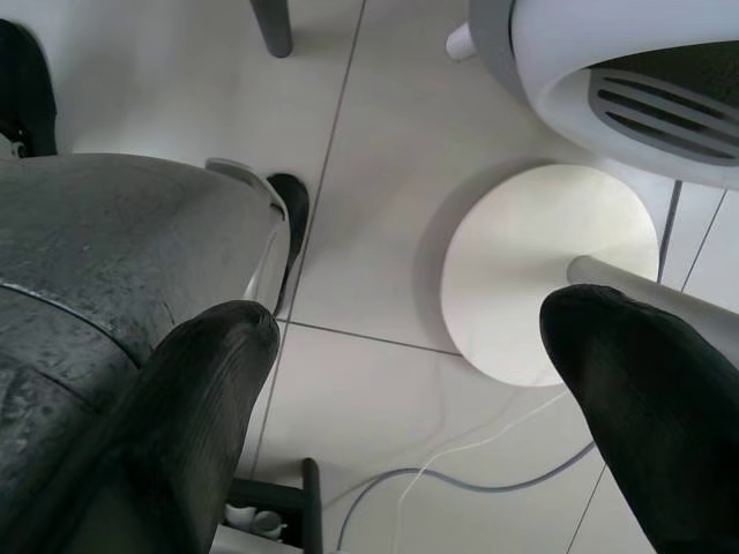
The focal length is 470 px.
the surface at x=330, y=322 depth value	62 centimetres
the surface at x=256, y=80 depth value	53 centimetres
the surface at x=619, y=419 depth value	8 centimetres
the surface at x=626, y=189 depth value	59 centimetres
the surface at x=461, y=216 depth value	60 centimetres
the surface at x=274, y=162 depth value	55 centimetres
